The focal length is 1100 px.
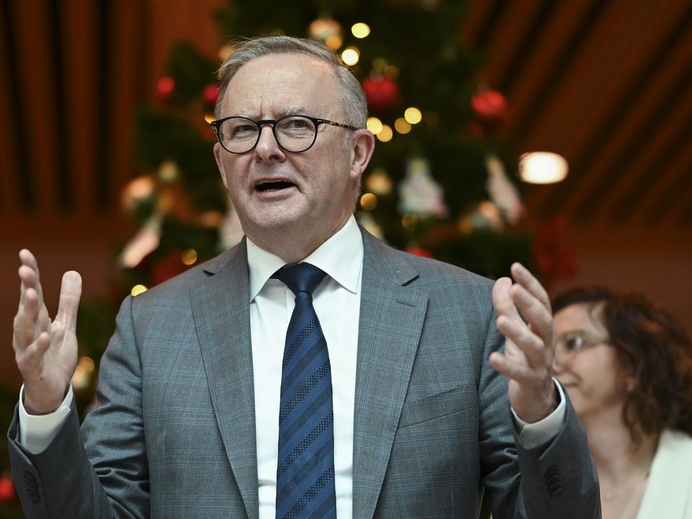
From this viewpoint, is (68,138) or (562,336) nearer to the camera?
(562,336)

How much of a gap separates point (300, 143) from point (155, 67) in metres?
5.48

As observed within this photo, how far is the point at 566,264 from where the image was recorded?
3841mm

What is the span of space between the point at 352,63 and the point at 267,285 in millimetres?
2020

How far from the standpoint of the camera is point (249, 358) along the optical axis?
6.01 feet

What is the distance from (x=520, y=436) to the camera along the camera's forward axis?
160 centimetres

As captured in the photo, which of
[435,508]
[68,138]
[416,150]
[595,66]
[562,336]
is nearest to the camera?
[435,508]

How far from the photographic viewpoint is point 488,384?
182cm

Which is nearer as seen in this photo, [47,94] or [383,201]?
[383,201]

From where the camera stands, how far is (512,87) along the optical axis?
317 inches

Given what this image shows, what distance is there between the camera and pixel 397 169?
383 centimetres

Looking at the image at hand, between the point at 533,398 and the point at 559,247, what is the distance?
234 centimetres

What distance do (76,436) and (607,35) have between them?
5.99m

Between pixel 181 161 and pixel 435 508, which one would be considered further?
pixel 181 161

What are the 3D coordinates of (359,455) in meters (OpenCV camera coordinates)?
(0.02, 0.31, 1.72)

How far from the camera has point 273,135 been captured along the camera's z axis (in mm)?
1834

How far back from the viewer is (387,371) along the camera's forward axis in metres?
1.79

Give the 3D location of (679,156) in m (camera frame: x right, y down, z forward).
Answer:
(2.69, -0.83, 8.85)

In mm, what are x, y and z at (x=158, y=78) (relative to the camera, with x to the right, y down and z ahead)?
(-1215, -1174, 7171)

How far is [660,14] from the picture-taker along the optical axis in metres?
6.63

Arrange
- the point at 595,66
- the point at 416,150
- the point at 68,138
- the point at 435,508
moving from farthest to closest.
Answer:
the point at 68,138, the point at 595,66, the point at 416,150, the point at 435,508

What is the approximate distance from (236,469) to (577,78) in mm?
6327

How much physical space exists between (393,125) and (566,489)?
8.16 ft
